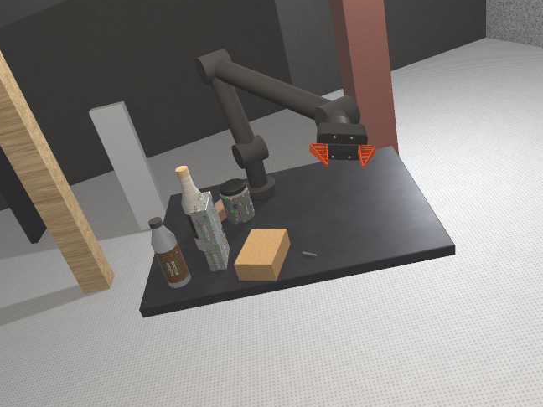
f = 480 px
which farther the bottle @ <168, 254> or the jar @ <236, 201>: The jar.
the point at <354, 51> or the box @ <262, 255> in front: The box @ <262, 255>.
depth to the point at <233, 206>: 1.3 m.
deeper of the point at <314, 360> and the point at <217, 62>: The point at <314, 360>.
